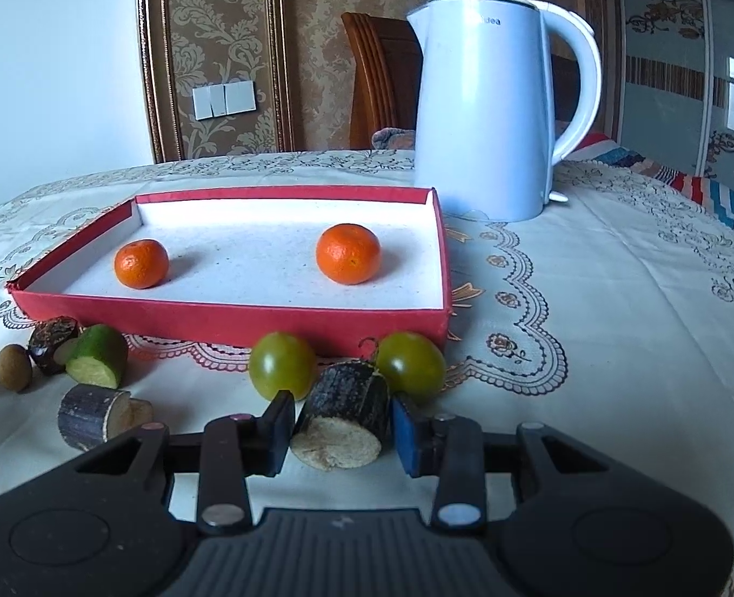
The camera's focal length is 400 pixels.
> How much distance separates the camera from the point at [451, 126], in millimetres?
Estimated at 361mm.
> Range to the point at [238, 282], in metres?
Around 0.278m.
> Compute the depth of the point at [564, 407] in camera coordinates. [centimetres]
About 17.6cm from the camera.
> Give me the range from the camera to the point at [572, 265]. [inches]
Maybe 11.7in.
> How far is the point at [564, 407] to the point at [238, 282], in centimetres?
Just about 22.4cm.
